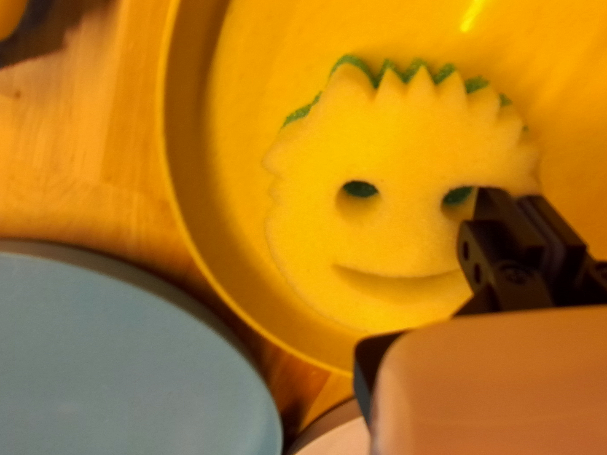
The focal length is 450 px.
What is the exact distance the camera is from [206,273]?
0.188 meters

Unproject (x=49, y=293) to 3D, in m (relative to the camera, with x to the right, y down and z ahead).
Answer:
(-0.123, 0.032, 0.223)

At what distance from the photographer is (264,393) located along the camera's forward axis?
234mm

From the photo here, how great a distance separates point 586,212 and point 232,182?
0.523ft

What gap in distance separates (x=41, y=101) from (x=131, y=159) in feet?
0.123

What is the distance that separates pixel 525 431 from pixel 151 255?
18.7 cm

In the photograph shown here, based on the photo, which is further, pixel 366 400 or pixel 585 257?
pixel 585 257

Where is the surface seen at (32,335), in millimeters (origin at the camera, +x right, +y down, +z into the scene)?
(-139, 56, 238)

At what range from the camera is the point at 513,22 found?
156mm

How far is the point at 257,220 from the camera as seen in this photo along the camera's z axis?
199 mm

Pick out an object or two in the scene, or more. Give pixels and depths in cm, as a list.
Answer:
- sponge (401, 143): 14.2 cm

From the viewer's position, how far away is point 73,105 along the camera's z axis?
17.7 centimetres

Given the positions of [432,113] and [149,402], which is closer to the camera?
[432,113]

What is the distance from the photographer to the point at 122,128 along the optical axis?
18.2 cm

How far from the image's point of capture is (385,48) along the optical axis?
162mm

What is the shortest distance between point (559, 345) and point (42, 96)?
189mm

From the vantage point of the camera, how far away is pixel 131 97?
17.5cm

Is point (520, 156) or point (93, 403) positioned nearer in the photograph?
point (520, 156)
